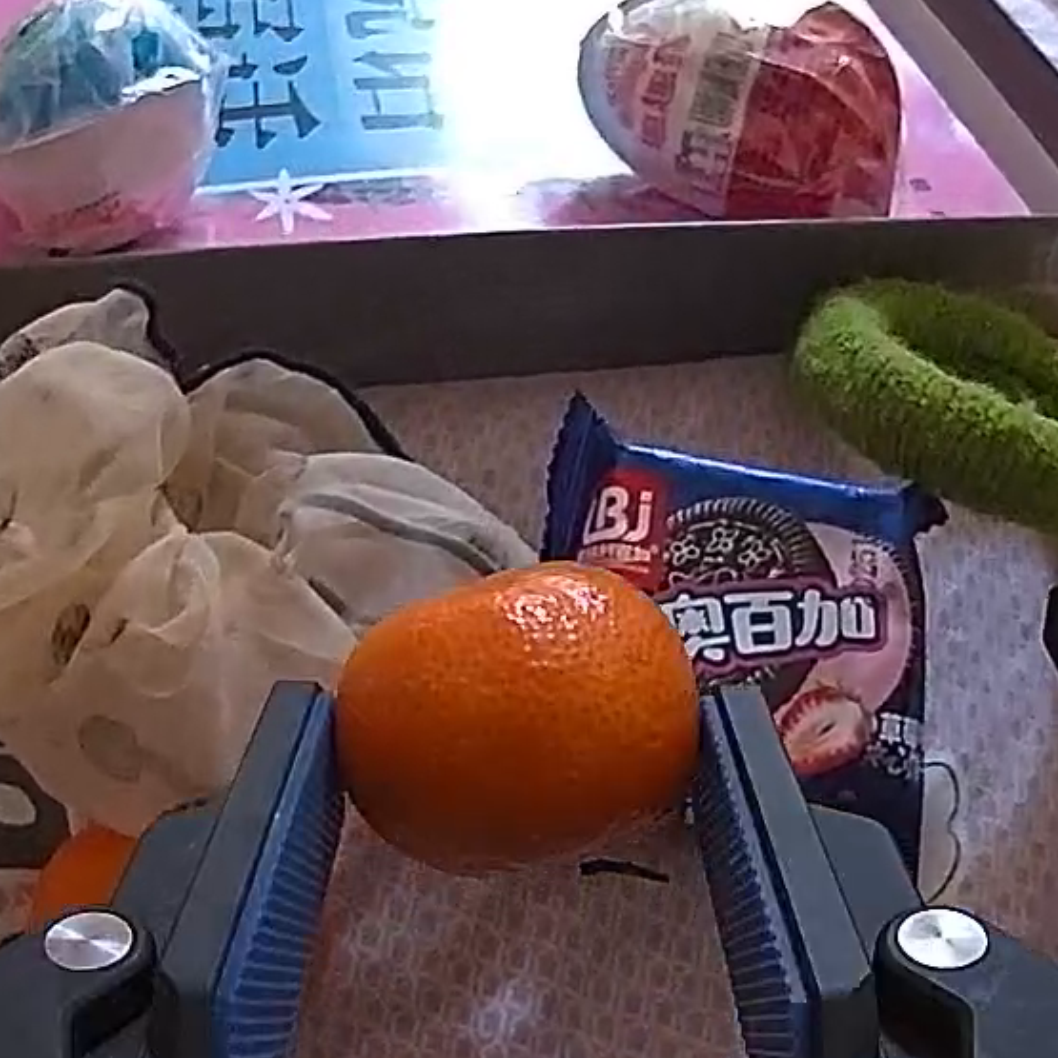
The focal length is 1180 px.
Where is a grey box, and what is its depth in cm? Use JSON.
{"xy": [473, 298], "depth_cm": 21.4}
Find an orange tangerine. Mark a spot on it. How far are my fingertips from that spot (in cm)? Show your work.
Where the fingertips would meet: pixel (527, 719), depth ≈ 13.1 cm
Orange tangerine: pixel (521, 717), depth ≈ 10.5 cm
Ahead = object depth − fingertip depth = 10.5 − 13.1 = -2.6 cm
Right of the fingertips ≈ -0.1 cm
Down from the fingertips ≈ -0.7 cm
Distance = √(ahead² + right² + down²) = √((-2.6)² + (-0.1)² + (-0.7)²) = 2.7 cm
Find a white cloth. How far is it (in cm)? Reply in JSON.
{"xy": [111, 555], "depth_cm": 12.7}
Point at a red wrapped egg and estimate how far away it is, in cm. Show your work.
Position in the image: (750, 107)
Edge pixels: (582, 98), (900, 98)
Apparent span = 900 − 582 = 318 px
Physical span ≈ 6.9 cm
Distance from the camera = focal length × physical span / apparent span = 1180 × 6.9 / 318 = 25.6 cm
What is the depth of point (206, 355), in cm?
21.0
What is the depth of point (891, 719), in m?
0.16
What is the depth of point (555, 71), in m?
0.30
